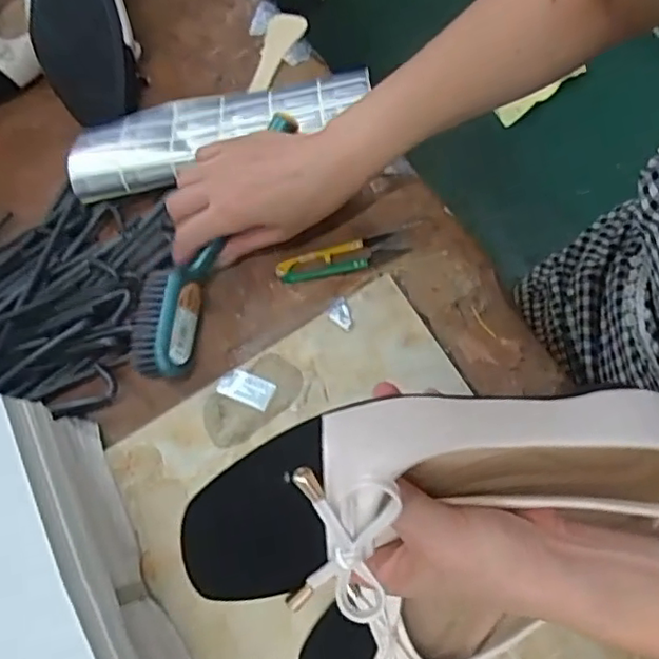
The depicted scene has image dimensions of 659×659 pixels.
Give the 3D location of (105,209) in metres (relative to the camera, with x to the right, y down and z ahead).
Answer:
(-0.178, -0.099, 0.542)

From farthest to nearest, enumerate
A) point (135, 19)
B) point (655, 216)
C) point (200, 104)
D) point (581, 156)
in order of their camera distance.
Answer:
point (581, 156) > point (135, 19) > point (200, 104) > point (655, 216)

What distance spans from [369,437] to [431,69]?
0.912 feet

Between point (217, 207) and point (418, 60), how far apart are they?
0.17m

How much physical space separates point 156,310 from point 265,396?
98mm

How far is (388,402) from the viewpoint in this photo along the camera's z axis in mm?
278

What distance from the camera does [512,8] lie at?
0.39m

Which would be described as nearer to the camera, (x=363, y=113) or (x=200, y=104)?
(x=363, y=113)

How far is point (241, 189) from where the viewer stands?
1.475ft

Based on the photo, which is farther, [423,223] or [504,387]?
[423,223]

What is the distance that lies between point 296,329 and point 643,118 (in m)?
1.07

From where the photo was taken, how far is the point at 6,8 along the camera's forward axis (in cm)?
63.1

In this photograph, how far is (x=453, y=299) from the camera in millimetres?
464

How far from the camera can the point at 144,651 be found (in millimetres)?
392

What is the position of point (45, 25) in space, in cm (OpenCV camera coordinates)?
(-22.8, -25.0, 54.5)

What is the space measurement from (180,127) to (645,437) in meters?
0.44

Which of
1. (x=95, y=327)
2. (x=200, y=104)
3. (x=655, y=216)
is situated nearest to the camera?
(x=655, y=216)

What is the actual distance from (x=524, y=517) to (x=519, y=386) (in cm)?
15.4

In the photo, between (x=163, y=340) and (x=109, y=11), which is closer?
(x=163, y=340)

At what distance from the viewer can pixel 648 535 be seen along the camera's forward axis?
297mm

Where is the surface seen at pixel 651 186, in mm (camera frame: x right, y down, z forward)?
(158, -71, 287)

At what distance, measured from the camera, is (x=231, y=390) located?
467mm

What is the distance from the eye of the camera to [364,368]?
1.482 ft
